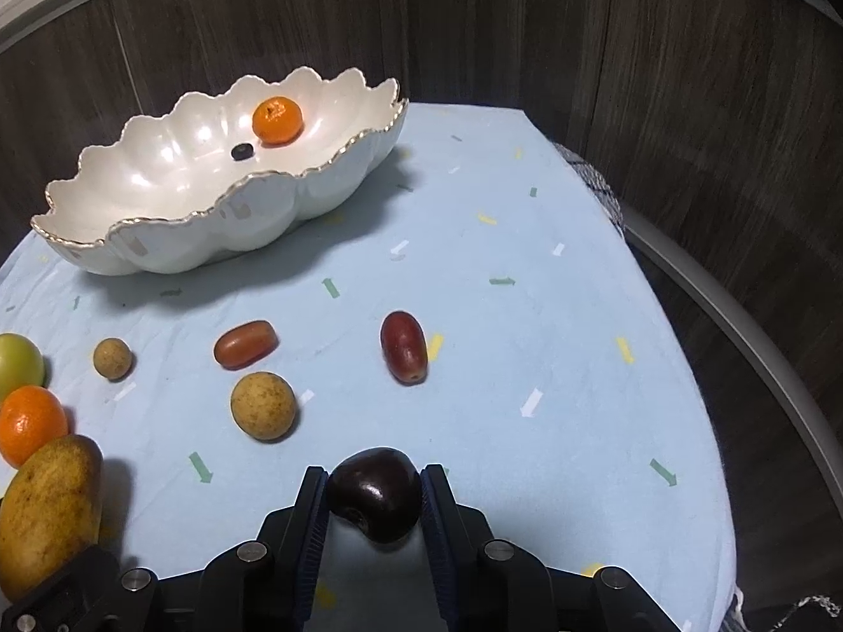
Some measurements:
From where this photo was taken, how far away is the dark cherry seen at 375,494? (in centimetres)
10.6 centimetres.

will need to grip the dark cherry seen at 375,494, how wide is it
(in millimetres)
29 millimetres.

